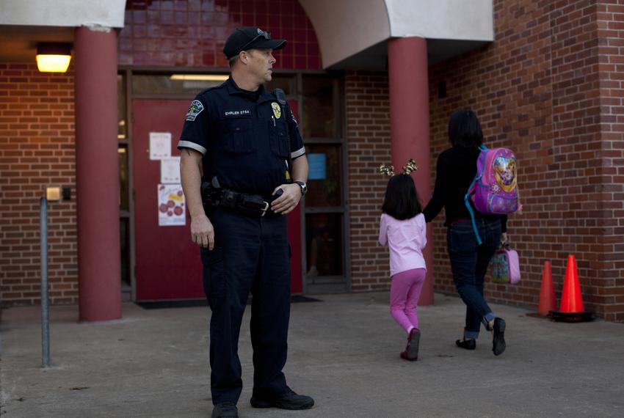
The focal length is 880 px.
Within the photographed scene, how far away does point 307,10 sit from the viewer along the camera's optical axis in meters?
11.6

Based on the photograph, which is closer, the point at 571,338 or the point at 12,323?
the point at 571,338

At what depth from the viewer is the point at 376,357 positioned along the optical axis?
6590 mm

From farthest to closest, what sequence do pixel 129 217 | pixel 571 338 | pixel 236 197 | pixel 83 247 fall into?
1. pixel 129 217
2. pixel 83 247
3. pixel 571 338
4. pixel 236 197

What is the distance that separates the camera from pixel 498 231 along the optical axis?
6.64 meters

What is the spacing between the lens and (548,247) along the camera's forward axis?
9102mm

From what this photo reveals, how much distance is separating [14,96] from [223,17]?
2.79 m

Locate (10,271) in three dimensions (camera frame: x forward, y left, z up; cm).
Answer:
(1068, 365, -76)

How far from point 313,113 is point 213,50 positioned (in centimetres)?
155

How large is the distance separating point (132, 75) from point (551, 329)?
6048mm

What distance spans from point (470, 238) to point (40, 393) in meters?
3.19

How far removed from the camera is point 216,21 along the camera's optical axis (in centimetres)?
1135

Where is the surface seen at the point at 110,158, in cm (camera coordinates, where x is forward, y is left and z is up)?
(902, 206, 51)

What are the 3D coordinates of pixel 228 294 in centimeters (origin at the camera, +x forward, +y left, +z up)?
(465, 44, -45)

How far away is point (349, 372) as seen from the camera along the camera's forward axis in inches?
236

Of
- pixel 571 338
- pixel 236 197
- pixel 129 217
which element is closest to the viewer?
pixel 236 197

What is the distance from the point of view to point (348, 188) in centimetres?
1176

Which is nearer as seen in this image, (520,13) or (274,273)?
(274,273)

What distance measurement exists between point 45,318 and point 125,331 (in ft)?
6.39

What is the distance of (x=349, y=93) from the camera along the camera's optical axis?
1174 cm

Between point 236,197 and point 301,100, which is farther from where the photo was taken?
point 301,100

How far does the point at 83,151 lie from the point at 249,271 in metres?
4.79

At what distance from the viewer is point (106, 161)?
29.5ft
